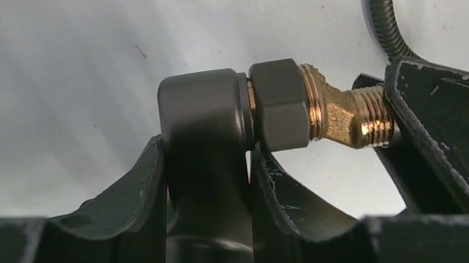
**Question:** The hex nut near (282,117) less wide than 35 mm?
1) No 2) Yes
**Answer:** 2

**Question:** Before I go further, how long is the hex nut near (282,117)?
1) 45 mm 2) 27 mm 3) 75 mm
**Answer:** 2

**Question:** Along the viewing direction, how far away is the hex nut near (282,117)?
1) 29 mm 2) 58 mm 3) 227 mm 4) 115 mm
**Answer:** 4

